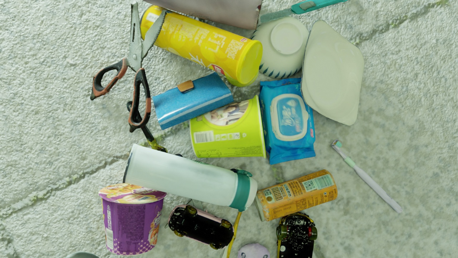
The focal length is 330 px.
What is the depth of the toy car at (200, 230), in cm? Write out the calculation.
Endpoints: (169, 215), (231, 239)
True size ≈ 11.9 cm
Size in the image = √((231 − 169)² + (239 − 215)²) = 66 px
Depth = focal length × true size / size in the image = 330 × 11.9 / 66 = 59.5 cm
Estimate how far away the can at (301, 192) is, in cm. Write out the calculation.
Endpoints: (257, 208), (335, 182)
True size ≈ 15.0 cm
Size in the image = √((335 − 257)² + (208 − 182)²) = 82 px
Depth = focal length × true size / size in the image = 330 × 15.0 / 82 = 60.4 cm
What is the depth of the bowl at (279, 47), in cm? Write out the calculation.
Endpoints: (280, 18), (279, 78)
True size ≈ 11.1 cm
Size in the image = √((280 − 279)² + (78 − 18)²) = 60 px
Depth = focal length × true size / size in the image = 330 × 11.1 / 60 = 61.0 cm
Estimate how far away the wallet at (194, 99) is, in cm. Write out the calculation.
Endpoints: (156, 114), (226, 86)
True size ≈ 13.4 cm
Size in the image = √((226 − 156)² + (114 − 86)²) = 75 px
Depth = focal length × true size / size in the image = 330 × 13.4 / 75 = 59.0 cm
